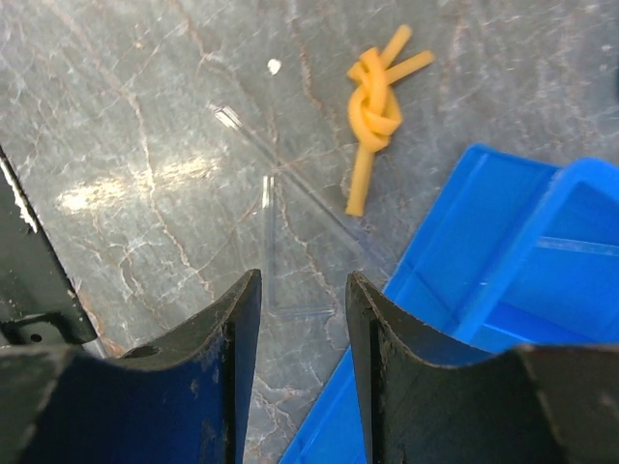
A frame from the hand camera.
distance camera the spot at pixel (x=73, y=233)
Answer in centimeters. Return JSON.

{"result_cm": 21.9}

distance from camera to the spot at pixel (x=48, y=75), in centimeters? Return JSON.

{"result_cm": 18.9}

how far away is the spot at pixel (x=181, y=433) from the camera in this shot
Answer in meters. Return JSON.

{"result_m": 0.060}

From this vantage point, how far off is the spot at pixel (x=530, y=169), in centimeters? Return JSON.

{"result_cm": 17.4}

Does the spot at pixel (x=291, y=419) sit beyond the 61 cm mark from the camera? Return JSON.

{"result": false}

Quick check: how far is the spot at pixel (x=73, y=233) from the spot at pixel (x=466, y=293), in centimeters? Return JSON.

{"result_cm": 21.8}

